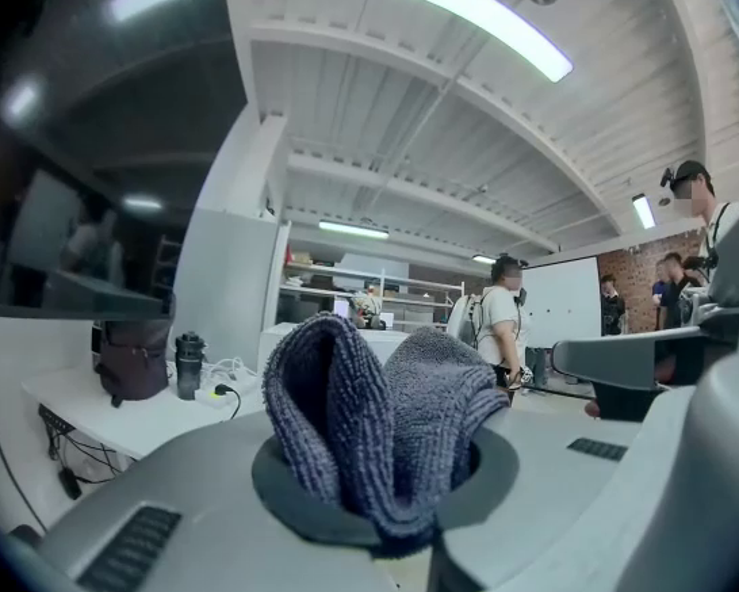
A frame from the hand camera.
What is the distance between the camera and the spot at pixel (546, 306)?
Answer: 1.74 metres
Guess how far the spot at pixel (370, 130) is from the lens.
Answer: 1.74 metres
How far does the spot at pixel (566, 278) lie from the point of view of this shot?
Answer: 1.55 metres
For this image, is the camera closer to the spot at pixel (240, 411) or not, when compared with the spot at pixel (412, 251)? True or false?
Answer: true
